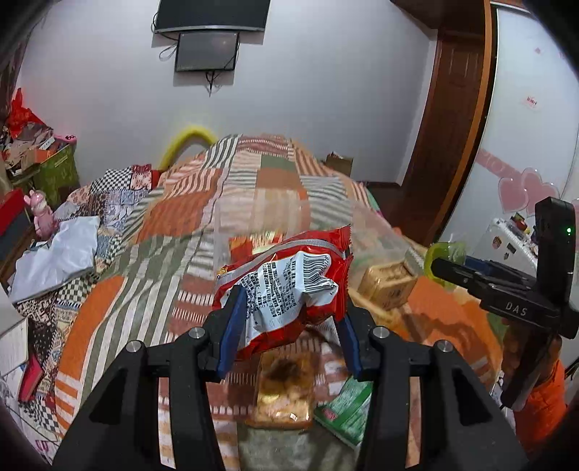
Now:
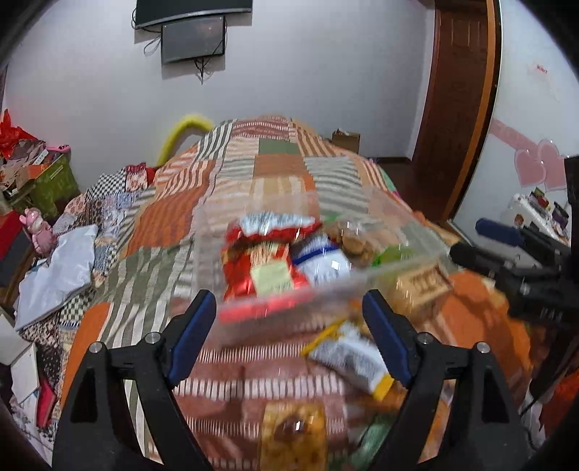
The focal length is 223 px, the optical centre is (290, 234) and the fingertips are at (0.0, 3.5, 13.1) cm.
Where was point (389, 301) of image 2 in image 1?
[360, 288]
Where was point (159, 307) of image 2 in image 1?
[173, 281]
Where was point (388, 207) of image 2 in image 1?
[369, 221]
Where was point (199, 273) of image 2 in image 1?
[210, 258]
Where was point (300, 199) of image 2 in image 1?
[295, 208]
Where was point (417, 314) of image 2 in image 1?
[384, 298]
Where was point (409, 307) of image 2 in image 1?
[376, 290]
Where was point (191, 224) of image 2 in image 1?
[201, 219]
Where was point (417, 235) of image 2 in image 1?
[392, 244]
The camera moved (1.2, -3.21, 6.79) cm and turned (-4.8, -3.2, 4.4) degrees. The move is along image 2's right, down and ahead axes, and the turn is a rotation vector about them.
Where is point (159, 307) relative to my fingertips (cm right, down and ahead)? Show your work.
In image 1: (173, 281)
Lens distortion: too large to triangulate
Depth ≈ 22.1 cm
Right of the camera ≈ -15.5 cm
Down from the camera ≈ 8.7 cm
From the fingertips = (right, down, depth) - fingertips = (-15.5, 8.7, 22.1) - (0.0, 3.5, 13.1) = (-15.5, 5.2, 9.0) cm
Between the fingers? no
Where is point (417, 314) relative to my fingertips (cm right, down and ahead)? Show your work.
In image 1: (384, 298)
Lens distortion: too large to triangulate
Depth ≈ 18.3 cm
Right of the camera ≈ 12.4 cm
Down from the camera ≈ 7.9 cm
From the fingertips = (right, down, depth) - fingertips = (12.4, 7.9, 18.3) - (0.0, 3.5, 13.1) = (12.4, 4.4, 5.2) cm
Between the fingers? no
